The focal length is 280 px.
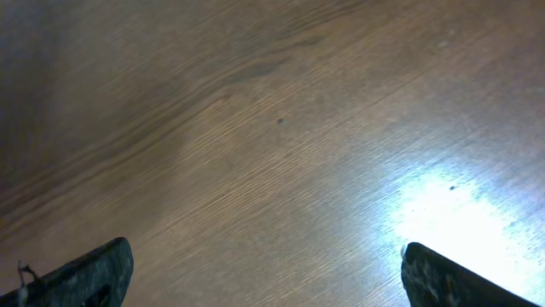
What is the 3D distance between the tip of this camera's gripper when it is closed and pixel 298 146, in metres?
0.163

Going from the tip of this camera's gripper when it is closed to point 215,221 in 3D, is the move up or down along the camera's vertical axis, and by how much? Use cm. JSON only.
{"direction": "down", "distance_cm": 2.7}

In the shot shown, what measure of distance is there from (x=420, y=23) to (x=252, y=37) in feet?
0.509

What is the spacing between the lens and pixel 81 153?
248mm

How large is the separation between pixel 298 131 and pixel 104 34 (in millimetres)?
198

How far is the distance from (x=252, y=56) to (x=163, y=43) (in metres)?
0.082

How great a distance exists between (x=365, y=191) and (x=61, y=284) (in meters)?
0.230

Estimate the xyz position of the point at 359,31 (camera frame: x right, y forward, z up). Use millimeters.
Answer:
(82, 252, 111)

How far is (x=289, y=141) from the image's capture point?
25.0 centimetres

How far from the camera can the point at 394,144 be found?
9.88 inches

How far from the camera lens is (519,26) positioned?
9.99 inches

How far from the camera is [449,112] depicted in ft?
0.826

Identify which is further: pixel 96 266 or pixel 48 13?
pixel 48 13

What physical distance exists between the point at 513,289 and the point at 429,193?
0.116 metres

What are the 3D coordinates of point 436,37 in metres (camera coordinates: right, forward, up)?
(0.154, 0.253, 0.106)

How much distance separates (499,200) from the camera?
251 millimetres

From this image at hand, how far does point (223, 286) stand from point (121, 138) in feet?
0.533

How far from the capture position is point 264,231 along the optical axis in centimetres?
24.9

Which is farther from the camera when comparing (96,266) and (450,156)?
(450,156)

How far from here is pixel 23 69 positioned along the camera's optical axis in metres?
0.249

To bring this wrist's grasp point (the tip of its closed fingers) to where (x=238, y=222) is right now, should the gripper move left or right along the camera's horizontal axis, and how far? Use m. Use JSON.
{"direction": "left", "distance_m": 0.029}

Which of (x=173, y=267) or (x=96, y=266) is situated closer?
(x=96, y=266)

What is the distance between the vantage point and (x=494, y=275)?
25.0 centimetres

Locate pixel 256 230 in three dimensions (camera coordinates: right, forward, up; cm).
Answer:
(-1.2, 24.9, -7.0)

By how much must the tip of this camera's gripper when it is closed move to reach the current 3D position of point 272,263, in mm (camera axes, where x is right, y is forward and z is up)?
(2, 154, -64)
